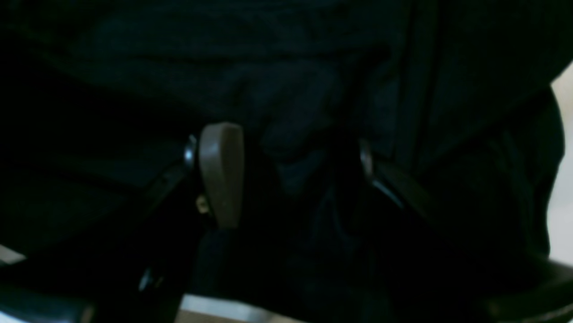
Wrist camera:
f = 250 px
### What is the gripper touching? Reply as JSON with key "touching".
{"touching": "dark cloth"}

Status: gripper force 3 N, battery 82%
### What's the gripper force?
The gripper force is 3 N.

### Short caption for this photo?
Gripper over crumpled dark fabric

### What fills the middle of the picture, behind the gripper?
Dark, wrinkled fabric

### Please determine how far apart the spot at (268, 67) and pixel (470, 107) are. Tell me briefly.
Close to 3.7 inches.

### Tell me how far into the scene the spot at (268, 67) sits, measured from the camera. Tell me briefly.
I'd say 4.3 inches.

